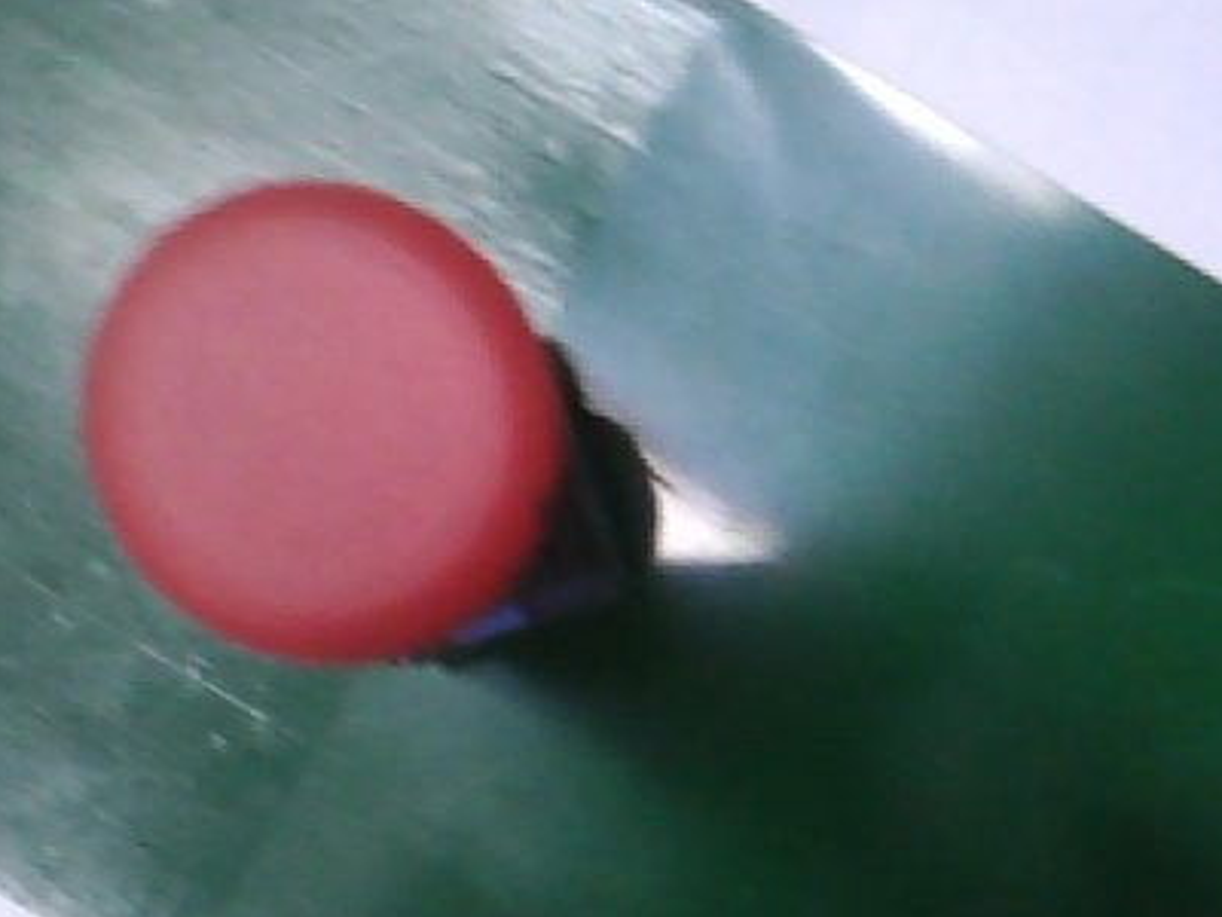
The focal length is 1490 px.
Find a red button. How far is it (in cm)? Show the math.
Location: (325, 420)
Endpoints: (148, 251), (498, 601)
Apparent span = sqrt((498 - 148)**2 + (601 - 251)**2) = 495 px
Real span ~ 3.1 cm
Distance from the camera = focal length * real span / apparent span = 1490 * 3.1 / 495 = 9.3 cm
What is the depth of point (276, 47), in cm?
18.5
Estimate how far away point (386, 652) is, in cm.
9.9
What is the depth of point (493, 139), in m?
0.187
